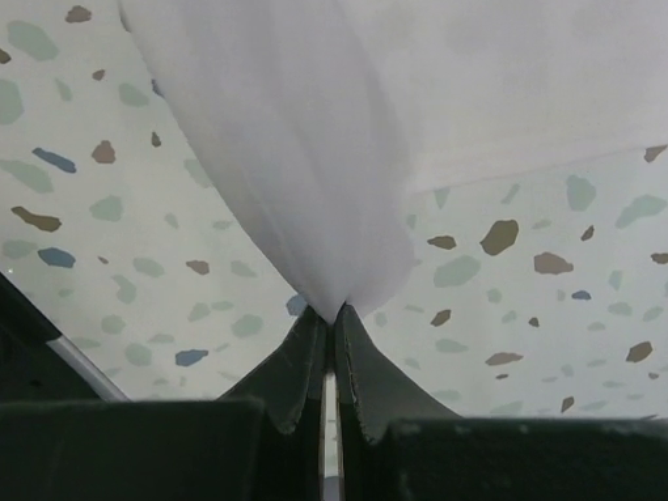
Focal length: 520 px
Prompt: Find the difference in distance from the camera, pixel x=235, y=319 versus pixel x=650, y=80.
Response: 3.1 in

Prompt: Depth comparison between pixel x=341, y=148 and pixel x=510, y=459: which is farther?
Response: pixel x=341, y=148

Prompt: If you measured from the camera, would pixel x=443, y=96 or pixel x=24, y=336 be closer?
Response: pixel x=443, y=96

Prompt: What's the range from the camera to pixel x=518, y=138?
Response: 8.0 in

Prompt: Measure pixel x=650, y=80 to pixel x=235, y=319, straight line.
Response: 8.3 in

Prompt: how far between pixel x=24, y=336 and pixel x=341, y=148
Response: 7.7 in

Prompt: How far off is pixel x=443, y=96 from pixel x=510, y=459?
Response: 6.9 in

